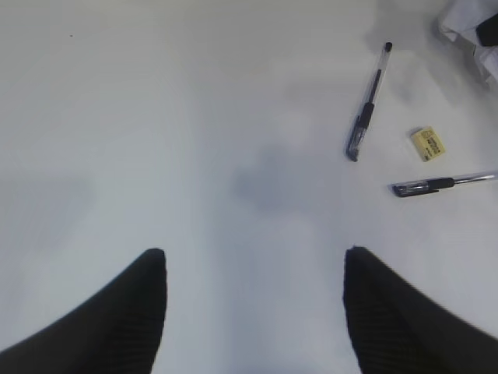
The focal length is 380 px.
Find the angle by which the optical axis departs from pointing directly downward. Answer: 17 deg
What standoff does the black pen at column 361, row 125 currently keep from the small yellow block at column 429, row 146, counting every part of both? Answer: 4.9 centimeters
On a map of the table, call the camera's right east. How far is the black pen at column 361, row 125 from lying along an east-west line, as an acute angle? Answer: 68 deg
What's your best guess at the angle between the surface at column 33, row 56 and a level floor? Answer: 0 deg
